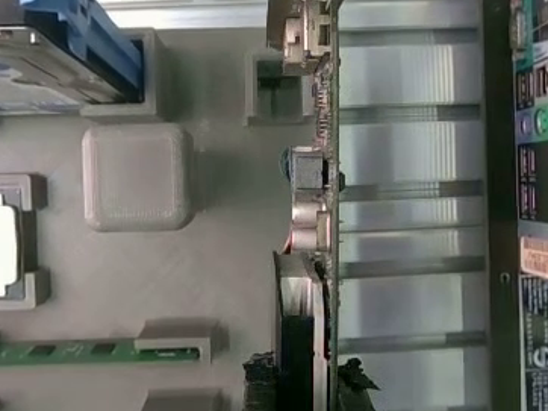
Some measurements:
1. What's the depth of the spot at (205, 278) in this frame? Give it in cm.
approximately 30.1 cm
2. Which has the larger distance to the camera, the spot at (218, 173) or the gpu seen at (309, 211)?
the spot at (218, 173)
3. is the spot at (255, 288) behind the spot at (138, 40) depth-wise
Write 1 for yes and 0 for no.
1
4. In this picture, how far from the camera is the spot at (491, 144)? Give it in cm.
approximately 29.0 cm
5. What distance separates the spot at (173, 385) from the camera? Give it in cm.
approximately 30.1 cm
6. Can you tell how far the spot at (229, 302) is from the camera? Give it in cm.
approximately 30.2 cm
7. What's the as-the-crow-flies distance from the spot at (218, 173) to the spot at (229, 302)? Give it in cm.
approximately 6.5 cm
